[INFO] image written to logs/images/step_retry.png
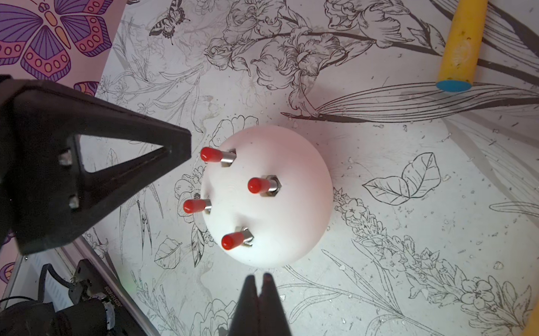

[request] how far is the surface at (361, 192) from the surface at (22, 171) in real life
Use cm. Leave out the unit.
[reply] 25.2
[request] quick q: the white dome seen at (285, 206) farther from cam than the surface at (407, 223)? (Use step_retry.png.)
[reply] no
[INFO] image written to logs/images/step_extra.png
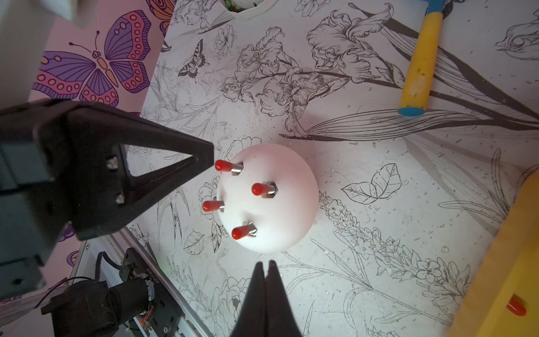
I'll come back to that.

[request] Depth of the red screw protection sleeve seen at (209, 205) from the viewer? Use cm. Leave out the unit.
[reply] 17.8
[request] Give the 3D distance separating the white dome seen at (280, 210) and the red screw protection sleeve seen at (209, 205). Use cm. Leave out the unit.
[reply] 6.6
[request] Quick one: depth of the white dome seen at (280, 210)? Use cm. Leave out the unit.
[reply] 17.3
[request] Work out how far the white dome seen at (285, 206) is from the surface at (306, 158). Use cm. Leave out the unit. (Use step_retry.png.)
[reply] 4.0
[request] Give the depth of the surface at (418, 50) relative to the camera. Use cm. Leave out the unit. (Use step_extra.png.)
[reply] 20.8
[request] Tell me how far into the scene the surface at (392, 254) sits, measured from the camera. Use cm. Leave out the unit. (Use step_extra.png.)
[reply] 21.6
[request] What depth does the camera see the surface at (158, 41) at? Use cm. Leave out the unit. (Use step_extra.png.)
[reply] 51.9
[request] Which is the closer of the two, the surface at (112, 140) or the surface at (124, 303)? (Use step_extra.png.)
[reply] surface at (112, 140)
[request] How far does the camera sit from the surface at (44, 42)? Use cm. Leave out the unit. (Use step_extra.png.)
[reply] 9.5
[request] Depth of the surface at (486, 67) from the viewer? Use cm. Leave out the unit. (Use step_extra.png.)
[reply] 19.6
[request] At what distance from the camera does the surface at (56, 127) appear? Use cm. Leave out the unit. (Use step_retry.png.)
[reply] 9.7
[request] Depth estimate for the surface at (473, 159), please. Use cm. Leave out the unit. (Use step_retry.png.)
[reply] 22.4
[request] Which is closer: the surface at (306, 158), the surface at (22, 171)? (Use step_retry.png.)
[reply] surface at (22, 171)
